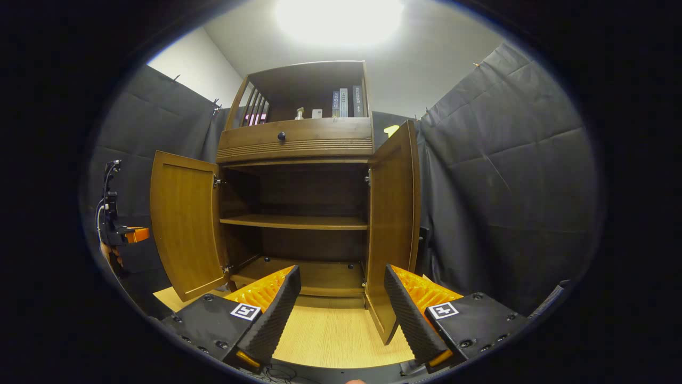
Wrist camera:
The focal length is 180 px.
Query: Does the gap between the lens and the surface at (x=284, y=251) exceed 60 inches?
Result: no
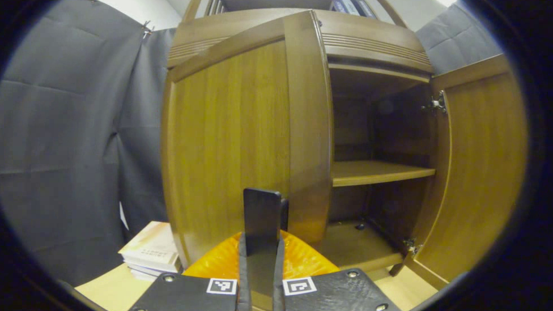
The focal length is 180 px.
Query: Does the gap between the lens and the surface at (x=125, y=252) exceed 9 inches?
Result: yes
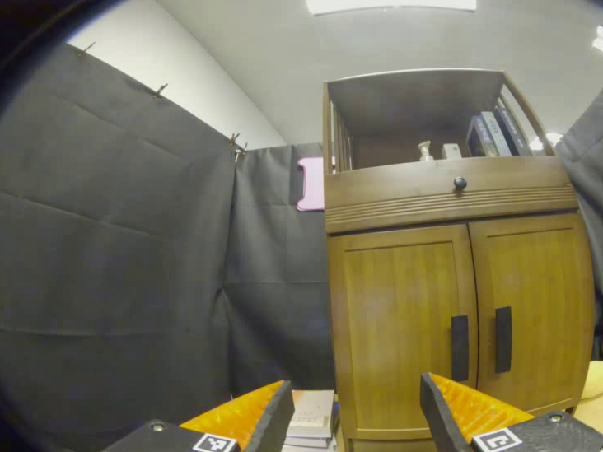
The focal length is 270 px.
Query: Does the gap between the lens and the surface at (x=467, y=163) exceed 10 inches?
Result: yes
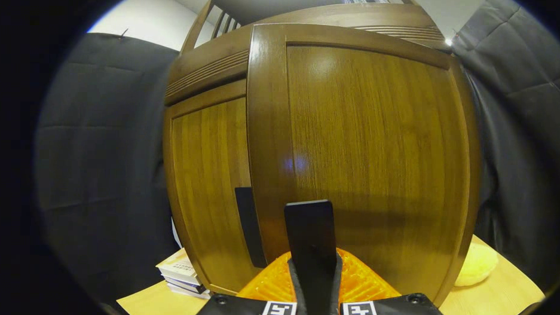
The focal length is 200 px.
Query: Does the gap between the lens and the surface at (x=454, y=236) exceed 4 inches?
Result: yes
